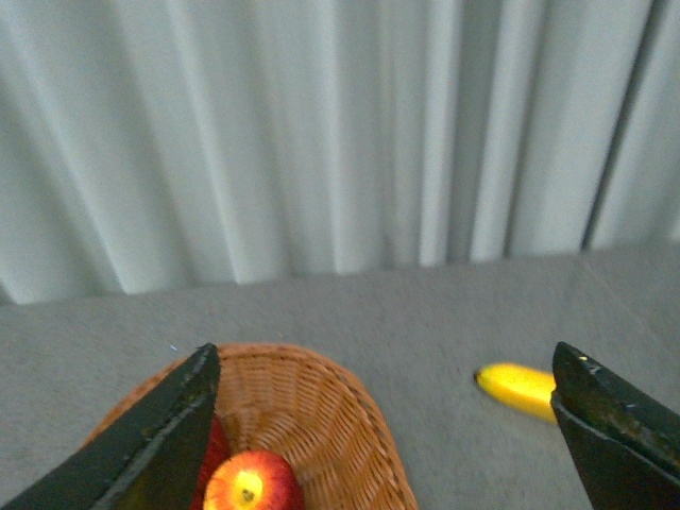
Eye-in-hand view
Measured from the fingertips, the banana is 334 millimeters away.
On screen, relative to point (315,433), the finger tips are higher.
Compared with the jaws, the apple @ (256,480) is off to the left.
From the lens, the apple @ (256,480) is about 282 millimeters away.
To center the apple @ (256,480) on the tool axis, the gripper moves 64 millimeters to the left and 199 millimeters down.
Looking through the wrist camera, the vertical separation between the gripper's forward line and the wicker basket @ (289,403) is 237 millimeters down.
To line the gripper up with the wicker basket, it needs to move 54 millimeters to the left.
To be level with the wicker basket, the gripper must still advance 194 millimeters.
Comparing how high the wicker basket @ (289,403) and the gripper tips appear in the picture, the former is lower.
